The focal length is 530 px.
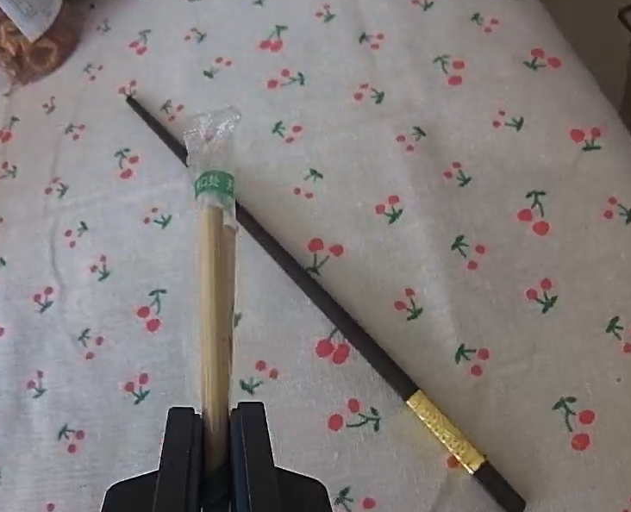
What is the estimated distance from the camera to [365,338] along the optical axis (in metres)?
0.216

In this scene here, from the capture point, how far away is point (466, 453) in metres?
0.190

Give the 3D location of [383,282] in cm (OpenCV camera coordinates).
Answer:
(2.5, 0.9, 22.9)

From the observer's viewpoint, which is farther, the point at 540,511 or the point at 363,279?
the point at 363,279

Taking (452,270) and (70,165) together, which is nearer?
(452,270)

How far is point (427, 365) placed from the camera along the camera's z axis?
0.693ft

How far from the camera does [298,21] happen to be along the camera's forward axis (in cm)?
29.7

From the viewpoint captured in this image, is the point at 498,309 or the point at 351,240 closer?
the point at 498,309

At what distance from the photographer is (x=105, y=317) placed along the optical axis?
0.248m

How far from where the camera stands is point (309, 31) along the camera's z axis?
0.293 m

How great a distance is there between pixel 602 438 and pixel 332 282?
111mm

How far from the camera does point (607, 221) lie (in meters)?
0.217

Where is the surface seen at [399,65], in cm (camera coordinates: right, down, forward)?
(3.9, -8.4, 27.2)

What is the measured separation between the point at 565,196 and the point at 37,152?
0.247 metres

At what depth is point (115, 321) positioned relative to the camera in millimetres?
246

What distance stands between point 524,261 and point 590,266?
2.5cm

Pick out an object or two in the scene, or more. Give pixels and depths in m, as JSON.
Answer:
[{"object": "tabletop", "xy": [430, 152], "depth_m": 0.249}]

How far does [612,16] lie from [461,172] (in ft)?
1.710
